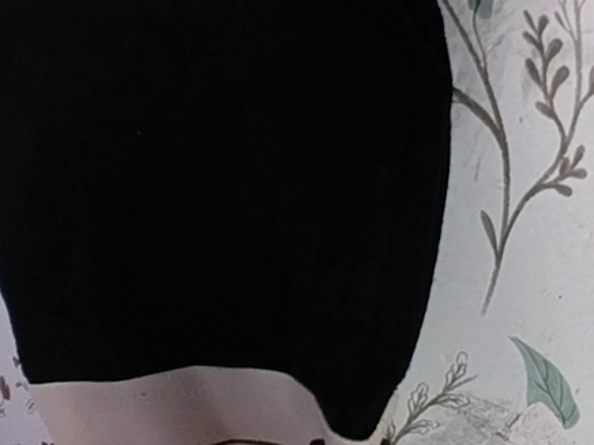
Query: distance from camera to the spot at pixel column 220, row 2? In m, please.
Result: 0.120 metres from the camera.
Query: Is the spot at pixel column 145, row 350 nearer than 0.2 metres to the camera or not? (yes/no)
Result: yes
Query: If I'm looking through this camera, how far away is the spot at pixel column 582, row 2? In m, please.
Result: I'd estimate 0.093 metres.
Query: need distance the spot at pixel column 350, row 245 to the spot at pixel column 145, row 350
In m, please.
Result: Straight line: 0.076 metres.
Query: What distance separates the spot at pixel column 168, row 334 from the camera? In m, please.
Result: The spot at pixel column 168, row 334 sits about 0.138 metres away.
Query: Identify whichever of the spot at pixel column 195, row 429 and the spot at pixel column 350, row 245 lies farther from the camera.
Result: The spot at pixel column 195, row 429, by depth.
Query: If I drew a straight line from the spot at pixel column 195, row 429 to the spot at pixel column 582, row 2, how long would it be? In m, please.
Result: It's about 0.170 metres.
